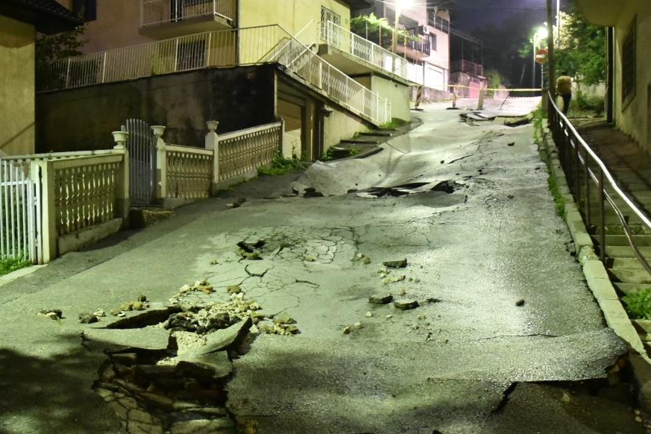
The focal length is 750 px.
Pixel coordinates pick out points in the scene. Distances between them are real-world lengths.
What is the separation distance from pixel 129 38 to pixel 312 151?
8.29m

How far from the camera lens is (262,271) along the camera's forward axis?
30.1 ft

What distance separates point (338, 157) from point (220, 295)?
47.4 feet

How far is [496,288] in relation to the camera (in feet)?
26.4

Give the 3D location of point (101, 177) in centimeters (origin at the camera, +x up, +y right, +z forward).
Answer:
(63, -357, 1187)

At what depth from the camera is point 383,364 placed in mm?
5990

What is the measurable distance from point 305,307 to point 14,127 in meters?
13.6

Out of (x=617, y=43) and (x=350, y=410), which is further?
(x=617, y=43)

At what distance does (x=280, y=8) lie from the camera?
2712cm

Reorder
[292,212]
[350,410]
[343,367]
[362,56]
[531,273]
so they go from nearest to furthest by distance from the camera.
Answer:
[350,410] < [343,367] < [531,273] < [292,212] < [362,56]

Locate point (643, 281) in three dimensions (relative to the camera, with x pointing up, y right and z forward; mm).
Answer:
(-683, 3295, 8043)

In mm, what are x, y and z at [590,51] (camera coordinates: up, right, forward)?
(5525, 8862, 26664)

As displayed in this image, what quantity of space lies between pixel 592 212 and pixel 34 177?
7863mm

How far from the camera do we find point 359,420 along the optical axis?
4.83 m

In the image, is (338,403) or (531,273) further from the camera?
(531,273)

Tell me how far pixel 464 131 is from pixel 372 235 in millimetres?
15086

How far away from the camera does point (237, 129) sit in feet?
69.2

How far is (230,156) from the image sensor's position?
678 inches

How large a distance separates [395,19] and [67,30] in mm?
28471

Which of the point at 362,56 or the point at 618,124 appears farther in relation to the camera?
the point at 362,56

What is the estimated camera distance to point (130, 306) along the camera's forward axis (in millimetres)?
7484

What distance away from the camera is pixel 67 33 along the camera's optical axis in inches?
1008

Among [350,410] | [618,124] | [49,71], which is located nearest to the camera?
[350,410]
